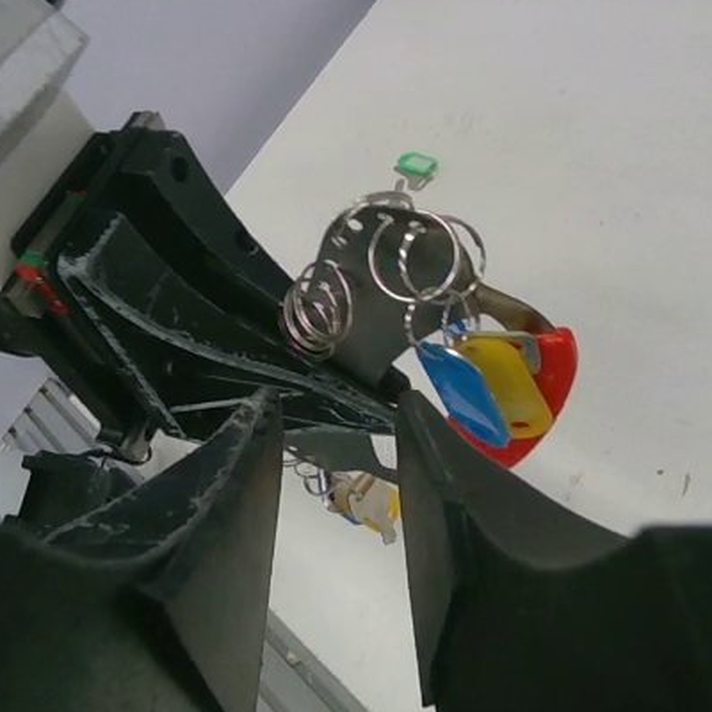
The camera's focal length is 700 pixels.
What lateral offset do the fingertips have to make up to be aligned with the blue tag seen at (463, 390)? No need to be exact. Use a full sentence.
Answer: The lateral shift required before the jaws line up with the blue tag seen at (463, 390) is 3 cm to the right.
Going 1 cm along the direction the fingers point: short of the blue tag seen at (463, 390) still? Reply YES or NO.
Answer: YES
